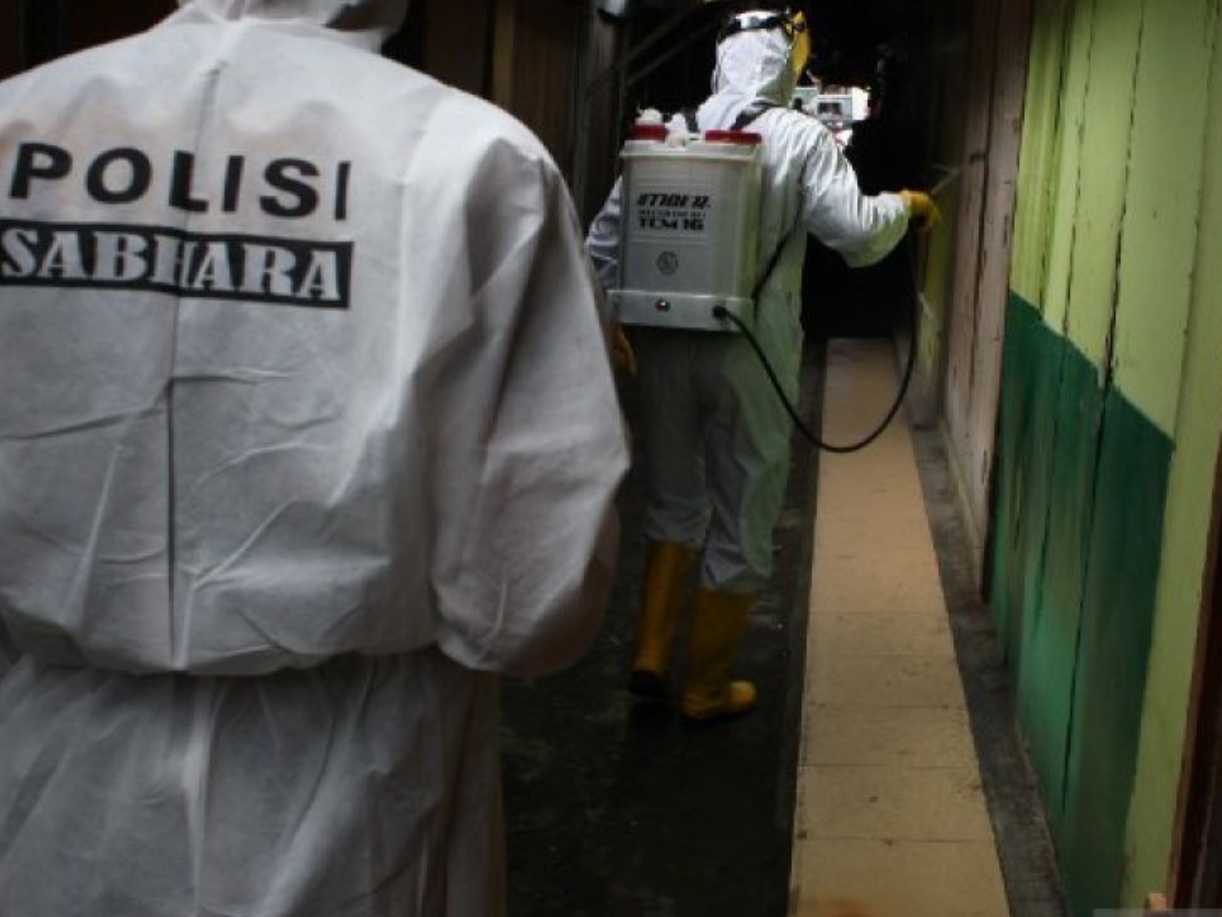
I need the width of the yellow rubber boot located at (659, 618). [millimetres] ~94 millimetres
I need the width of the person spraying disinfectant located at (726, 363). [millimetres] ~458 millimetres
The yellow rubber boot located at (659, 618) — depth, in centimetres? ~396.9 centimetres
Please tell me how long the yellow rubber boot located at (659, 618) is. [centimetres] ~38.2 centimetres
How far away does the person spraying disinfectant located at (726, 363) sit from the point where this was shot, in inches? ~151.0 inches
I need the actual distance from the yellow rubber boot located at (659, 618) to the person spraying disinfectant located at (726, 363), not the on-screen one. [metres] ~0.654 metres
